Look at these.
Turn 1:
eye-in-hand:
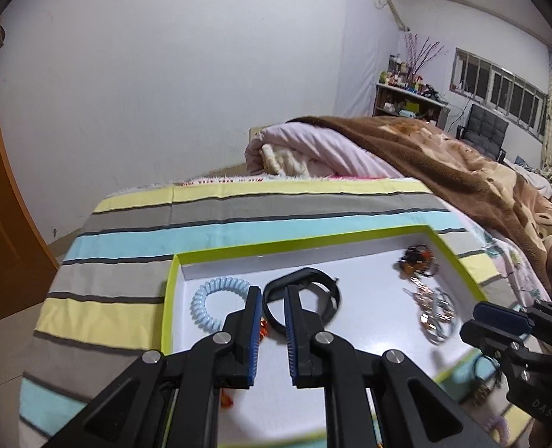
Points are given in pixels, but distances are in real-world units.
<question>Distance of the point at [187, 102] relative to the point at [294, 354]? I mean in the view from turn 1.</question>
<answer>~1202 mm</answer>
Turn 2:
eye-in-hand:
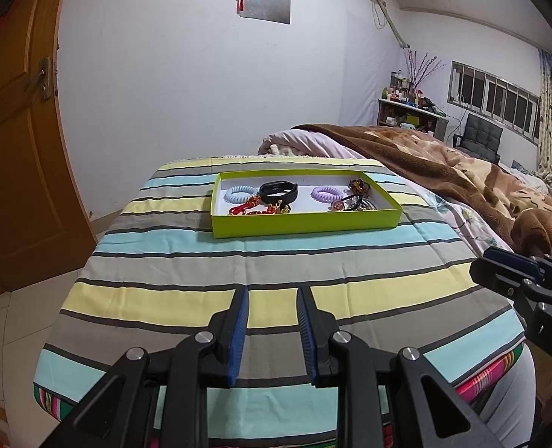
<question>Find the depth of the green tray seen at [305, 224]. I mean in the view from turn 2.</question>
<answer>~300 mm</answer>
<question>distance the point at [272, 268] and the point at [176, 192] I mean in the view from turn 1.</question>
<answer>~196 mm</answer>
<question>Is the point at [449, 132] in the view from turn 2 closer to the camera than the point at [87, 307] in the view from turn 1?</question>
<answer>no</answer>
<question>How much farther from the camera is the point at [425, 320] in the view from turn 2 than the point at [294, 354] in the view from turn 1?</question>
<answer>117 mm</answer>
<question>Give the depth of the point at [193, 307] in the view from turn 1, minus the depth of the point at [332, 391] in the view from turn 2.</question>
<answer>35 mm</answer>
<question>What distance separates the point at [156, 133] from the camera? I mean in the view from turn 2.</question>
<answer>~1122 mm</answer>
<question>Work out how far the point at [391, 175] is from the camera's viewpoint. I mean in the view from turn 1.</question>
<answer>~481 mm</answer>
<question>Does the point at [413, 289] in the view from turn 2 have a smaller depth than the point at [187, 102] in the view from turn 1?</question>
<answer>yes</answer>
